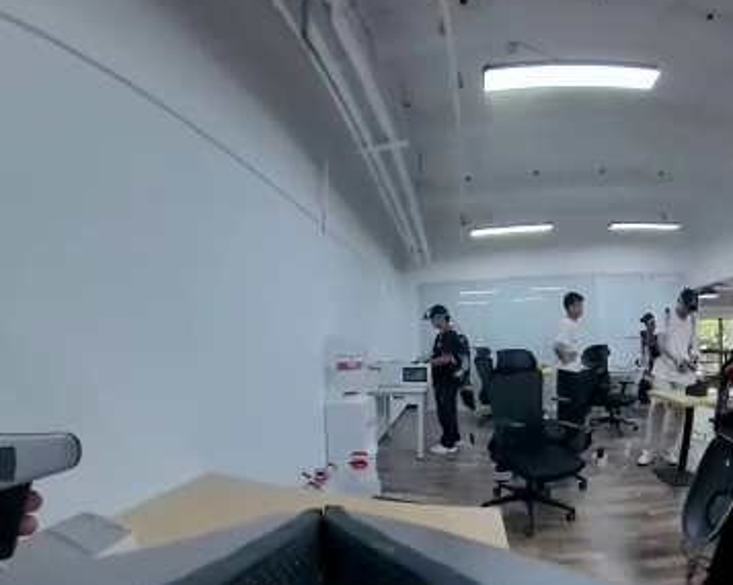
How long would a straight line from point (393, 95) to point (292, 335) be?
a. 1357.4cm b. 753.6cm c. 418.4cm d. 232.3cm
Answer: d. 232.3cm
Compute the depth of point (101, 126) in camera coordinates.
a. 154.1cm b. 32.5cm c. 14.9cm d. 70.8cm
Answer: d. 70.8cm
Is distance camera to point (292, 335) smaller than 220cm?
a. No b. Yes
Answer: b. Yes
